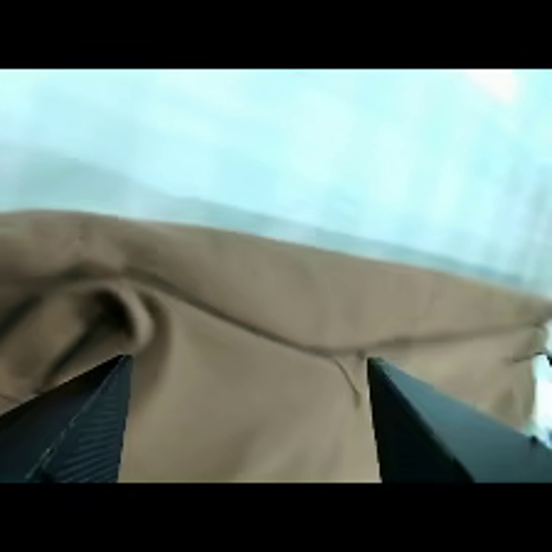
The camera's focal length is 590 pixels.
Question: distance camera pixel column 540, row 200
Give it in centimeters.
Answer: 52.7cm

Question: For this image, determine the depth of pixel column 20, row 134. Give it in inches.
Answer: 7.0in

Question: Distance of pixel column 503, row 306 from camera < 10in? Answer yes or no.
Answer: no

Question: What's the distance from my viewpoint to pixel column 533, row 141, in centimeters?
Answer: 47.2cm

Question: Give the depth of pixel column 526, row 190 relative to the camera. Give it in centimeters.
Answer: 49.3cm

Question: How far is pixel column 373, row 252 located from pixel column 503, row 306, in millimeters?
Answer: 226mm

